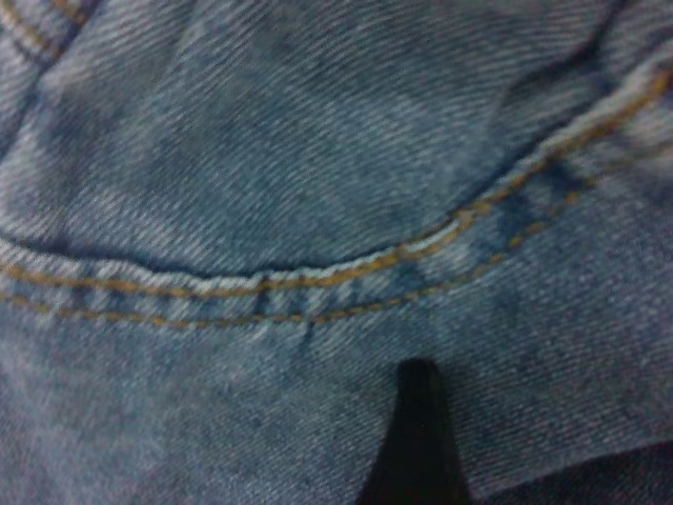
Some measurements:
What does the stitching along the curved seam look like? It is two roughly parallel rows of golden-orange thread following the curve.
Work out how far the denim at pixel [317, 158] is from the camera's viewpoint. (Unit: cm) 11.7 cm.
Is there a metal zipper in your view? No, there is no metal zipper in view.
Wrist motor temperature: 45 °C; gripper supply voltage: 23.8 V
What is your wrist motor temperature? 45 °C
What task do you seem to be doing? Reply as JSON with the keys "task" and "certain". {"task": "handling or inspecting a denim garment", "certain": false}
